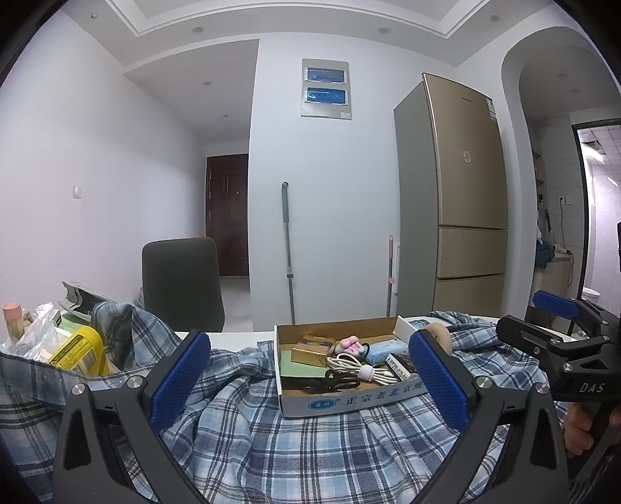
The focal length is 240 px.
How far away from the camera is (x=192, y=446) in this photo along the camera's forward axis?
160 millimetres

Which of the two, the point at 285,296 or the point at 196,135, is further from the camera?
the point at 196,135

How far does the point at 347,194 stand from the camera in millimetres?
1421

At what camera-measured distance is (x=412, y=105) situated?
1049mm

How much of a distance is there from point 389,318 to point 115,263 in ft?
7.09

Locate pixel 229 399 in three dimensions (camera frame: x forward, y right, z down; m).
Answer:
(0.230, -0.093, 0.158)

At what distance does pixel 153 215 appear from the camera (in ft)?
7.23

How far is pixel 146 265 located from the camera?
834 mm

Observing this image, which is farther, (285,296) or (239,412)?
(285,296)

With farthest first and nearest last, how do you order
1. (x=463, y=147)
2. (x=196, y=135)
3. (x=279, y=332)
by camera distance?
(x=196, y=135)
(x=463, y=147)
(x=279, y=332)

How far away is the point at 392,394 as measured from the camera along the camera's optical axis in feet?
0.83

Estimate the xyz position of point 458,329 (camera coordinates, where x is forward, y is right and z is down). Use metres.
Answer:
(0.396, 0.294, 0.135)

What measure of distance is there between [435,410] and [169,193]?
322.2cm

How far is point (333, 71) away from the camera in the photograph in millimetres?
1259

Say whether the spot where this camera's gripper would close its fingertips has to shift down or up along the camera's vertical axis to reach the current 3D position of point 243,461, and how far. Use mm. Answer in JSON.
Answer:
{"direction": "down", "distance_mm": 153}

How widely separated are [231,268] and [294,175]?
2995 millimetres

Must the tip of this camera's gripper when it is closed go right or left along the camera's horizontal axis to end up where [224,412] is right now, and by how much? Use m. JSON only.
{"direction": "left", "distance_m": 0.094}

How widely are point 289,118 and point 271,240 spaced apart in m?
0.80

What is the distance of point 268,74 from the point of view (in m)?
1.24

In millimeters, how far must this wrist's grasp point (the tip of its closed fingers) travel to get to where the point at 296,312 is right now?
1406

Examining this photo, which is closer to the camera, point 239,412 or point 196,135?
point 239,412

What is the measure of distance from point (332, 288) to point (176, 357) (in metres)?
1.44

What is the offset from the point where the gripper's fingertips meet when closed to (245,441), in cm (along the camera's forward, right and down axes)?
(5.5, -6.5, 14.7)

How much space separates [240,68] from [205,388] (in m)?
2.46

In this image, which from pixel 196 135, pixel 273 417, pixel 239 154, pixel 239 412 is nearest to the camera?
pixel 239 412

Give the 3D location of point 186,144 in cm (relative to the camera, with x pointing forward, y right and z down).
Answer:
(285.8, -181.9, -172.7)

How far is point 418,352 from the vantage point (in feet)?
0.32
